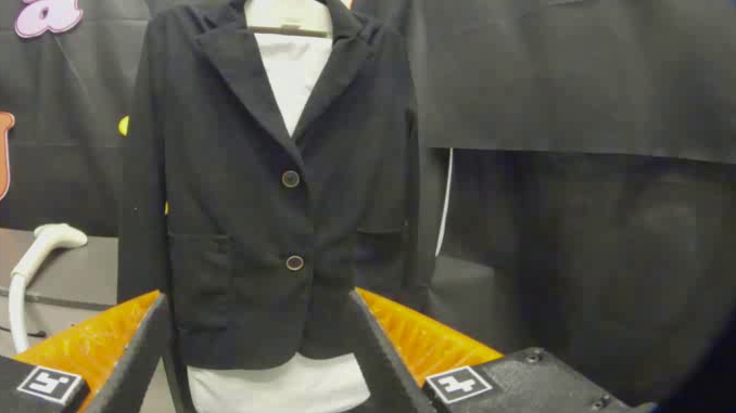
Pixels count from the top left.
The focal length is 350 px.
[INFO] the white mannequin torso at (x=291, y=57) observed depth: 17.6 inches
[INFO] measured distance the black blazer at (x=254, y=198) to the white mannequin torso at (x=291, y=57): 9.3 inches
[INFO] 3D dist the spot at (x=327, y=222) to the spot at (x=473, y=237): 30.4 inches
[INFO] the spot at (x=363, y=182) to the spot at (x=378, y=91) straight line: 6.3 inches
